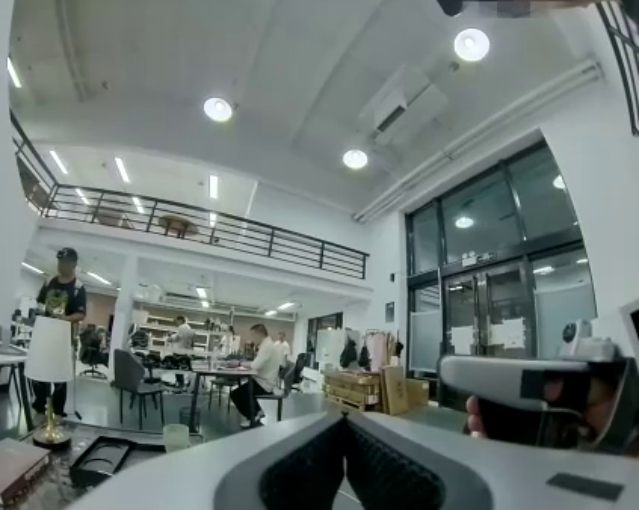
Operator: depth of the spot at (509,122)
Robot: 302.8cm
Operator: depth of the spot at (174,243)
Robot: 399.4cm
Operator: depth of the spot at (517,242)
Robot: 295.0cm
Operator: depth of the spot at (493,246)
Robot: 334.1cm
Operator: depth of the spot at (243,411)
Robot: 210.9cm
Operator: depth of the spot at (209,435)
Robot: 182.0cm
